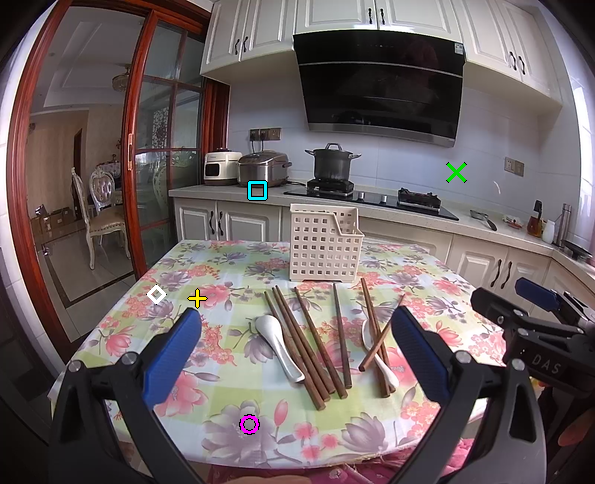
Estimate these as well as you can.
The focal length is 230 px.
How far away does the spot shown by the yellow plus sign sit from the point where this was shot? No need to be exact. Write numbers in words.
thirty-nine centimetres
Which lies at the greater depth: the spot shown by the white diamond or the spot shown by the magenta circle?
the spot shown by the white diamond
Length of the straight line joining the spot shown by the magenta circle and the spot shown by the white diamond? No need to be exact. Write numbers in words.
thirty-two centimetres
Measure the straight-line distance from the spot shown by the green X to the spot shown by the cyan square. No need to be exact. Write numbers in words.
one hundred twenty-one centimetres
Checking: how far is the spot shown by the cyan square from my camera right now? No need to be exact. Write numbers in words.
one hundred twenty centimetres
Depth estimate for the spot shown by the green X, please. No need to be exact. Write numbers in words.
one hundred twelve centimetres
